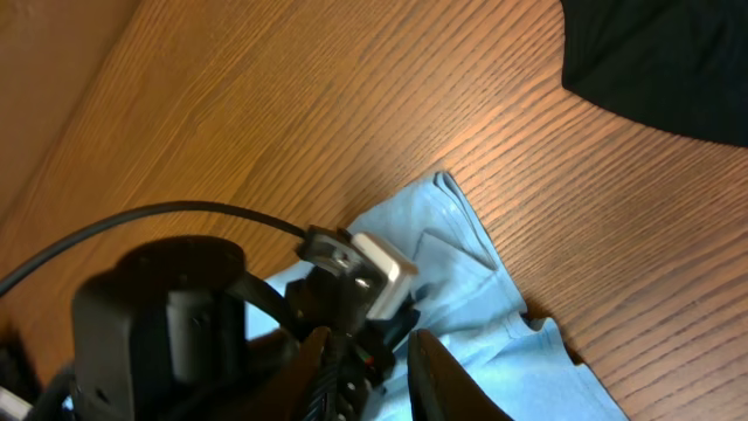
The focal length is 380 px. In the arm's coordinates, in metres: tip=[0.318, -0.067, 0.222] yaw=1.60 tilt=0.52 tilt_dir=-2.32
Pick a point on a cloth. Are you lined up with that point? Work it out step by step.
Cloth: pixel (507, 350)
Spot straight below the gripper: (478, 234)
Error right in the image ≈ 0.026 m
Error up in the image ≈ -0.091 m
Image right, in the arm's axes = (cos(yaw), sin(yaw)) = (cos(1.60), sin(1.60)) = (-0.029, 1.000)
Image up, in the arm's axes = (-sin(yaw), cos(yaw)) = (-1.000, -0.029)
Move = error right × image right + error up × image up = 0.026 × (-0.029, 1.000) + (-0.091) × (-1.000, -0.029) = (0.090, 0.029) m
Target = tip + move = (0.318, -0.067) + (0.090, 0.029) = (0.408, -0.038) m
Length of the move = √(0.090² + 0.029²) = 0.095 m
Lined up (within 0.02 m)? 0.095 ≥ 0.02, so no
